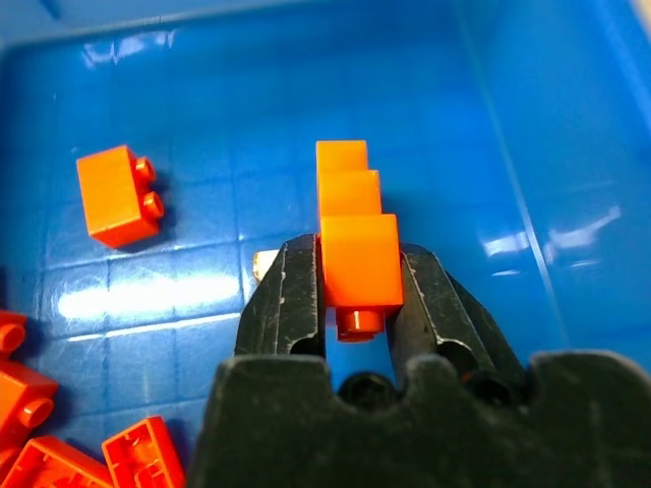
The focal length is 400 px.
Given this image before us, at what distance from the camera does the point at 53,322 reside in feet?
0.46

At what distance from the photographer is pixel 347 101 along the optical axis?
0.17 meters

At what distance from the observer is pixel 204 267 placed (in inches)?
5.68

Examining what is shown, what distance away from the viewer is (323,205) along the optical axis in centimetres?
10.5

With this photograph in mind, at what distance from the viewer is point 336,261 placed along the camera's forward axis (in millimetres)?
87

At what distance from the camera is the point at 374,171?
0.11 metres

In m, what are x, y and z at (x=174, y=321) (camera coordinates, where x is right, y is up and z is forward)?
(-0.051, -0.027, 0.138)

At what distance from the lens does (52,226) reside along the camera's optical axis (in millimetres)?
151

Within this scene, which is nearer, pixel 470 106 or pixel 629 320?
pixel 629 320

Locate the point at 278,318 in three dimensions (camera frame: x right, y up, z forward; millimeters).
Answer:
(-7, -13, 69)

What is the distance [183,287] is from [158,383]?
0.03 m

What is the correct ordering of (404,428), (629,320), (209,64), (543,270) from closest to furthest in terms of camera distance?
1. (404,428)
2. (629,320)
3. (543,270)
4. (209,64)

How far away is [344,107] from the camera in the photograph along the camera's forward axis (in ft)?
0.55

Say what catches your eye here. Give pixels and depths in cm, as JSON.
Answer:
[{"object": "orange brick", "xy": [358, 260], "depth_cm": 8.7}]

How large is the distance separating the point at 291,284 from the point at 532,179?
4.01 inches

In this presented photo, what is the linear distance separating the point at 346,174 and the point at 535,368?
0.07m

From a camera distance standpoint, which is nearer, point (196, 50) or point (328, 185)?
point (328, 185)

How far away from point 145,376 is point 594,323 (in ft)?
0.46
